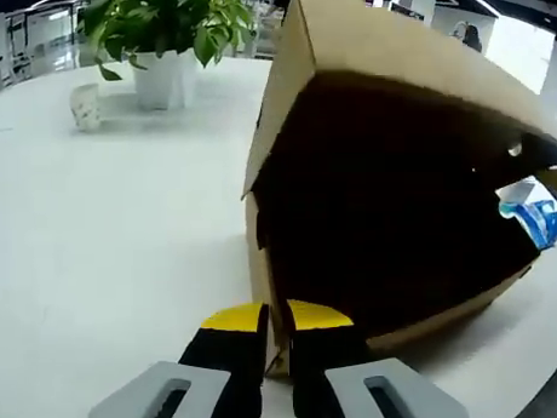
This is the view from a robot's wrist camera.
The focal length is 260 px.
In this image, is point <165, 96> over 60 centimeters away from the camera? no
